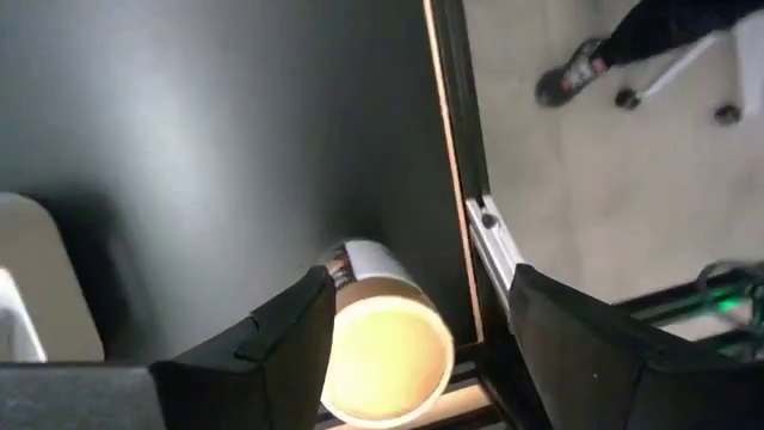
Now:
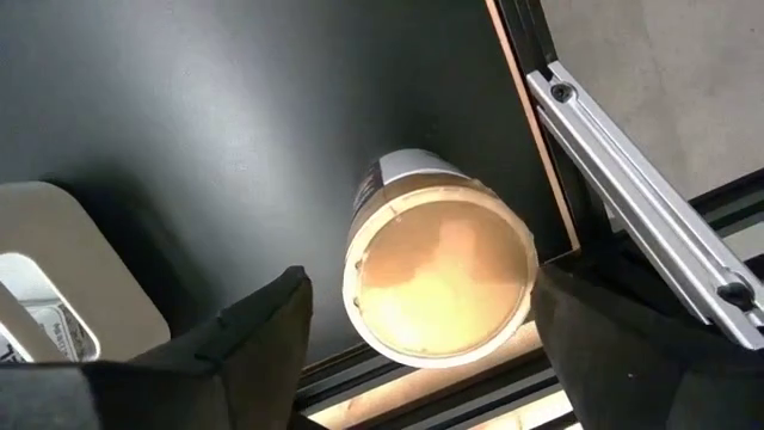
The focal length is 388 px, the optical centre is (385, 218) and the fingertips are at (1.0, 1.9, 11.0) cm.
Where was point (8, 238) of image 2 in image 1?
out of view
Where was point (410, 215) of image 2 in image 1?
[374, 317]
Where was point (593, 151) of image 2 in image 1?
[505, 274]
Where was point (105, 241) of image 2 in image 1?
[69, 261]
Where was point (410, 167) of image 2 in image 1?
[376, 267]
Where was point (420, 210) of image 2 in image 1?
[382, 315]
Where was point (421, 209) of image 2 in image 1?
[383, 314]
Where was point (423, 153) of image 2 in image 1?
[381, 250]
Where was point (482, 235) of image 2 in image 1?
[420, 342]
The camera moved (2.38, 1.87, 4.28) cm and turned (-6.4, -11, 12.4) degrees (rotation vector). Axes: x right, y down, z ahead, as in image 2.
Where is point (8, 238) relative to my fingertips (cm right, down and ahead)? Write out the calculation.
Match in image 1: out of view, so can't triangulate
Depth ≈ 16.2 cm
Right of the camera ≈ -15.9 cm
Down from the camera ≈ 0.8 cm
From the fingertips = (right, down, depth) - fingertips = (-15.9, 0.8, 16.2) - (1.0, 1.9, 11.0) = (-16.9, -1.1, 5.2) cm
Would the fingertips close on that exact spot? no
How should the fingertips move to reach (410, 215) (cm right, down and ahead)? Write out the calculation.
Match in image 1: (374, 317)
Lens distortion: small
Corrected for the turn = (374, 317) rotated by (6.4, 11, -12.4) degrees = (465, 265)
Parallax in x = 465 - 410 = 55 px
Pixels from centre = 465 - 385 = 80 px
Depth = (focal length · move right - pixels from centre · move ahead) / parallax = (388 · 2.38 - 80 · 4.28) / 55 = (923.44 - 342.4) / 55 = 581.04 / 55 = 10.6 cm
Right of the camera = (x - centre x) · depth / focal length = (410 - 385) · 10.6 / 388 = 0.7 cm
Down from the camera = (y - centre y) · depth / focal length = (215 - 218) · 10.6 / 388 = -0.1 cm
From the fingertips = (right, down, depth) - fingertips = (0.7, -0.1, 10.6) - (1.0, 1.9, 11.0) = (-0.3, -2.0, -0.4) cm
Would the fingertips close on that exact spot? no
